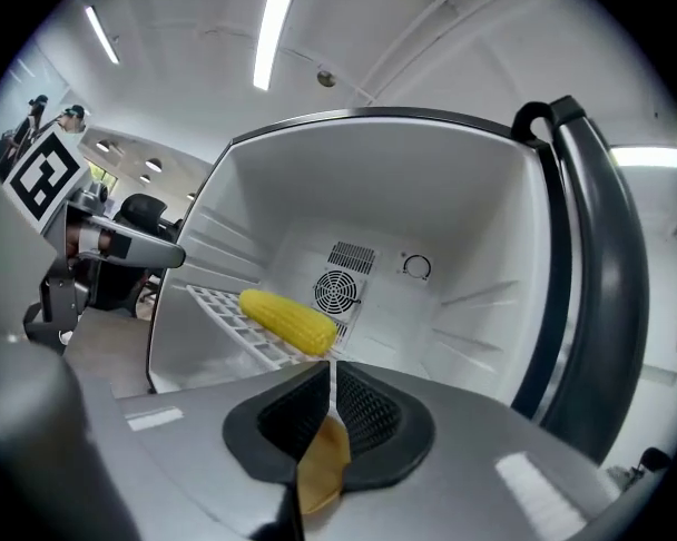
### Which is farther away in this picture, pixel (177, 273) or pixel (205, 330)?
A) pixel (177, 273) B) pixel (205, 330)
B

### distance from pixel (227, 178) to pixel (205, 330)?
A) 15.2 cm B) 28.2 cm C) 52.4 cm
B

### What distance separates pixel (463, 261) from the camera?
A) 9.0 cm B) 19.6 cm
B

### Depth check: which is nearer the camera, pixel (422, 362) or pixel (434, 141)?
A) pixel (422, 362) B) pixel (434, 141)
B

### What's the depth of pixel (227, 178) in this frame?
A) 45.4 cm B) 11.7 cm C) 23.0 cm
C

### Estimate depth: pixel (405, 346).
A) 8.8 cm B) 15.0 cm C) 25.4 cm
C

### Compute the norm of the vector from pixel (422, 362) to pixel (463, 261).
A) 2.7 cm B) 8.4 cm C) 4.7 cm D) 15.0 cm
D

